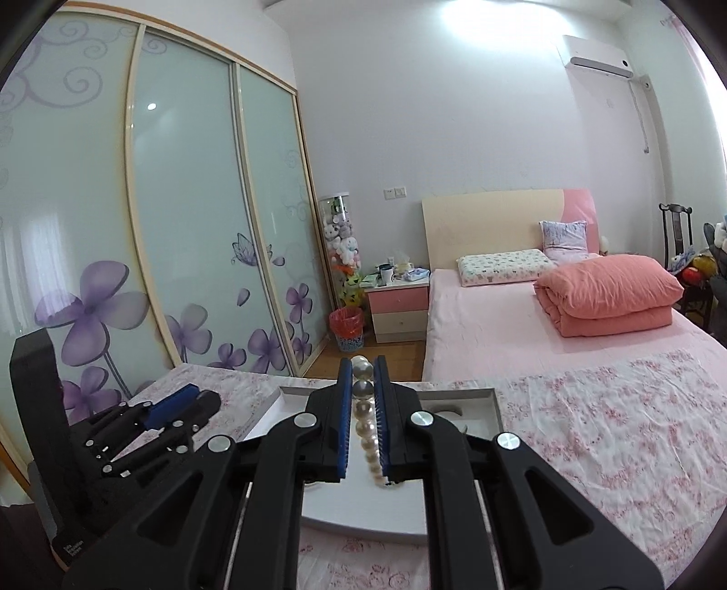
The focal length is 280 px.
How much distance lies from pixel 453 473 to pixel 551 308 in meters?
1.364

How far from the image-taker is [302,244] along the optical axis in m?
2.079

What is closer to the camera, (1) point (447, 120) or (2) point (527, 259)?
(2) point (527, 259)

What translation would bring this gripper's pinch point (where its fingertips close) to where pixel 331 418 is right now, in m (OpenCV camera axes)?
(-0.010, 0.000, -0.052)

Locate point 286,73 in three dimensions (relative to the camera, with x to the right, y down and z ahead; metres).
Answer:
(-0.666, -1.922, 1.806)

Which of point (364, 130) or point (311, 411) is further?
point (364, 130)

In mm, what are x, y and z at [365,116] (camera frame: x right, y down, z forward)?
(20, -1450, 1957)

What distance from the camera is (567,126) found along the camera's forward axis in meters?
1.512

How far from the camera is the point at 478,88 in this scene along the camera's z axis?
1.639 metres

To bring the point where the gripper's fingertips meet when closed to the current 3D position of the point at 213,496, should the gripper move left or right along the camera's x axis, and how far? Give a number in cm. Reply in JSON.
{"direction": "left", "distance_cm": 3.4}

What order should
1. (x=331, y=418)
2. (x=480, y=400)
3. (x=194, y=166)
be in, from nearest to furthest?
1. (x=331, y=418)
2. (x=480, y=400)
3. (x=194, y=166)

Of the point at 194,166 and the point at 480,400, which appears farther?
the point at 194,166

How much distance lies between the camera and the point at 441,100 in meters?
1.762

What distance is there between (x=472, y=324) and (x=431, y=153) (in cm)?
142.5

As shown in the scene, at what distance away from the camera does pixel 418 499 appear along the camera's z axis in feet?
0.732

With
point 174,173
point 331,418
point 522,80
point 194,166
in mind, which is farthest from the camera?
point 522,80

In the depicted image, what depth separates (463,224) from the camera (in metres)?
1.975

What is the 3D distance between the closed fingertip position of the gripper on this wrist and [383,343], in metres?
2.030

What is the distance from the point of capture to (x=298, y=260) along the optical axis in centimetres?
199.3

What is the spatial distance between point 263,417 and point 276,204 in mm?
1645

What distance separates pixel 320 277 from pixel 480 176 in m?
1.533

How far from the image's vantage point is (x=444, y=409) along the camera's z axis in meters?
0.341

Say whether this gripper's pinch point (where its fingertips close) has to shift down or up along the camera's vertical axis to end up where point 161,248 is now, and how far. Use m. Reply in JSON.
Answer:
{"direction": "up", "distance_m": 0.226}

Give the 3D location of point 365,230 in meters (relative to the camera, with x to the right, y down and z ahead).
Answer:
(0.020, -0.524, 2.262)

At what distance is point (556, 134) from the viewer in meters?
1.573

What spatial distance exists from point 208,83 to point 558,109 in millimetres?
2529

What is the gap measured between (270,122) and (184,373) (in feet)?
5.986
